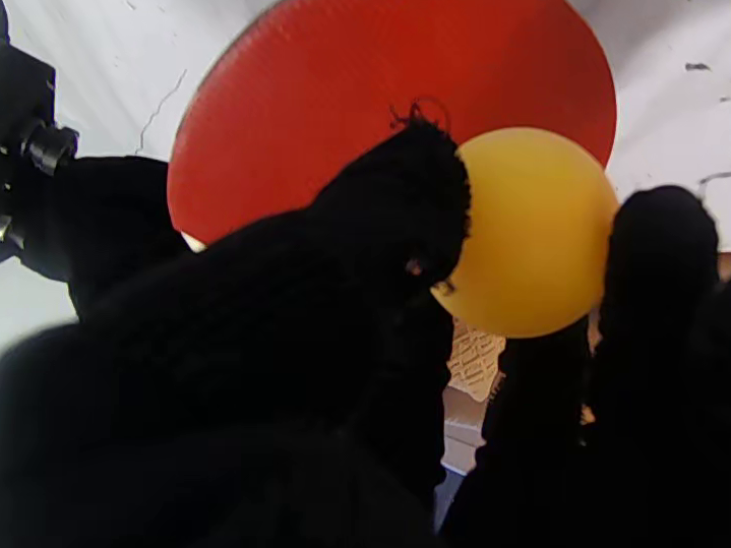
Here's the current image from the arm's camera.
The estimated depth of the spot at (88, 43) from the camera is 0.557 m.
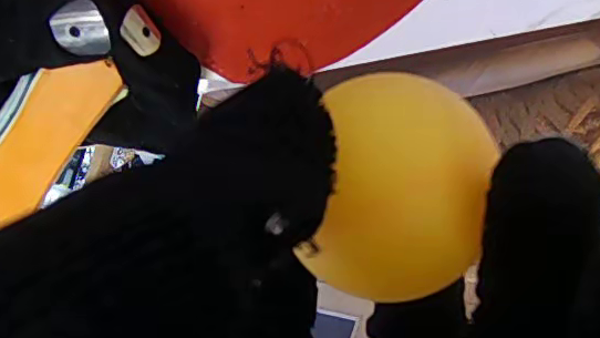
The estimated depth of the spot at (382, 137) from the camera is 0.111 m.
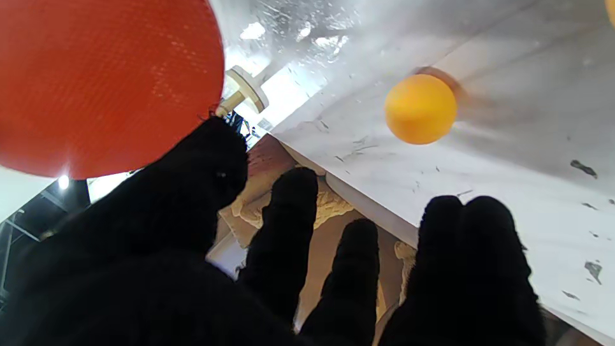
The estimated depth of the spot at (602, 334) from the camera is 0.265 m.
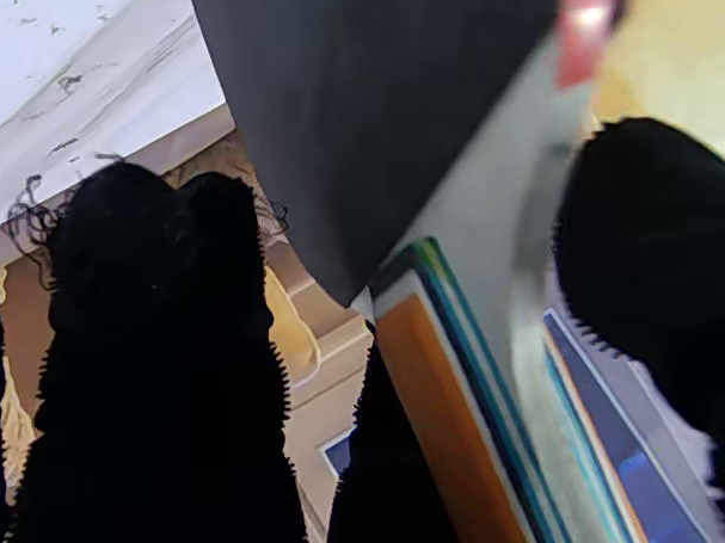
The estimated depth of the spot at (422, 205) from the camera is 0.081 m.
